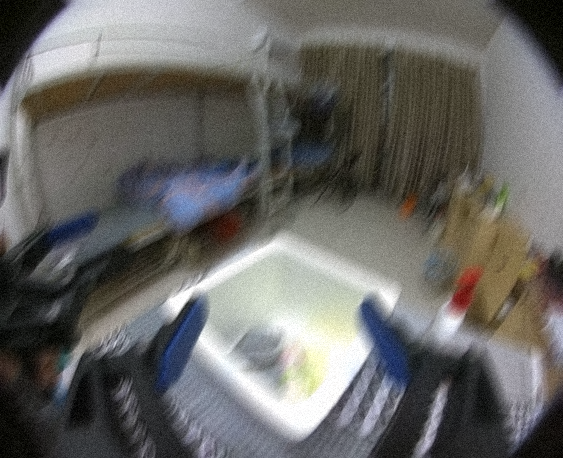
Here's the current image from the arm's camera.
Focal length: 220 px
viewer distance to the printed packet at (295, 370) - 21 centimeters
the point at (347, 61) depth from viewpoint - 261 centimeters
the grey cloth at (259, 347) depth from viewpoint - 26 centimeters
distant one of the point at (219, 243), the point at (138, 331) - the point at (219, 243)
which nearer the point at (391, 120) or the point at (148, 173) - the point at (148, 173)
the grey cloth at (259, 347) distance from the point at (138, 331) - 24 centimeters
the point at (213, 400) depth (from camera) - 23 centimeters
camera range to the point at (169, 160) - 203 centimeters
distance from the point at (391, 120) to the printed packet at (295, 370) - 371 centimeters
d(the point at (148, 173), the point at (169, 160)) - 54 centimeters
